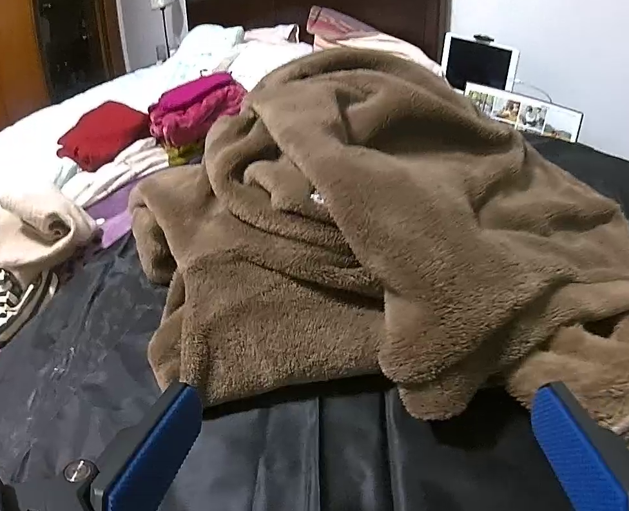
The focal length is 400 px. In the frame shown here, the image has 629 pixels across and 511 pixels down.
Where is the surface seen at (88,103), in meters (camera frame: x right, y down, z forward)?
(-0.936, -0.615, 1.341)

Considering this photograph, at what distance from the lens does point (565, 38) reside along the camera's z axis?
2.604 feet

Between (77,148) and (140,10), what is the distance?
2.540 m

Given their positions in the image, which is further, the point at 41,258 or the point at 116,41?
the point at 116,41

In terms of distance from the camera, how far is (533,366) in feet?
0.507

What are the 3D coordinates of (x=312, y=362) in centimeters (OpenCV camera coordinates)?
(-0.1, 5.0, 18.2)

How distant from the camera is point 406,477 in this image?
152 mm

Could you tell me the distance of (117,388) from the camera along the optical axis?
20.0 centimetres

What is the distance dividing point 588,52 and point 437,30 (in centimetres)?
46.2

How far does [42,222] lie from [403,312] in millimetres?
745

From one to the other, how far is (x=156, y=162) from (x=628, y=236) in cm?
100.2

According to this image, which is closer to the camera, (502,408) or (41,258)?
(502,408)

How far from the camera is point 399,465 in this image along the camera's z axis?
0.515ft

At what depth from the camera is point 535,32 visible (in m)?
0.850

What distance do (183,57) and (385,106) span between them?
1503 millimetres

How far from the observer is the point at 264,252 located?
0.191 metres

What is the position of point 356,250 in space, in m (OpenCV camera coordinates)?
(0.017, -0.002, 0.165)

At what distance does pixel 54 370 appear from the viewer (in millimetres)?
211

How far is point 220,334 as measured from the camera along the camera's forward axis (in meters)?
0.187

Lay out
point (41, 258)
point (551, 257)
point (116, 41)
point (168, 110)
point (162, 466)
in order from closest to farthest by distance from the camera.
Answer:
point (162, 466) → point (551, 257) → point (41, 258) → point (168, 110) → point (116, 41)

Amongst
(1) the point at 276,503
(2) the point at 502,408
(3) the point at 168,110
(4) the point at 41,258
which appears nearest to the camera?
(1) the point at 276,503

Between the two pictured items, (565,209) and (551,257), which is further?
(565,209)

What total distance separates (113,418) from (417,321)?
0.167 m
